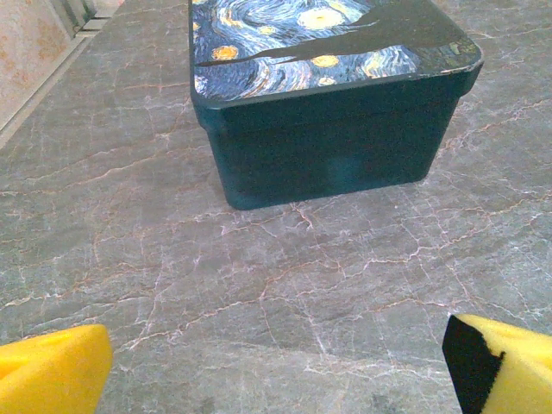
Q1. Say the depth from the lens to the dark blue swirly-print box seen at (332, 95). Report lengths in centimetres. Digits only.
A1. 14.0

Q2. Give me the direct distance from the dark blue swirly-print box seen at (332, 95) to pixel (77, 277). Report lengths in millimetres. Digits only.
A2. 159

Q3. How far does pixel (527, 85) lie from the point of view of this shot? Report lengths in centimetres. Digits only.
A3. 24.6

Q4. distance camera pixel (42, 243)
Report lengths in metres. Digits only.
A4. 0.195

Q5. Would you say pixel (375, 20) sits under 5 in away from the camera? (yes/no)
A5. No.

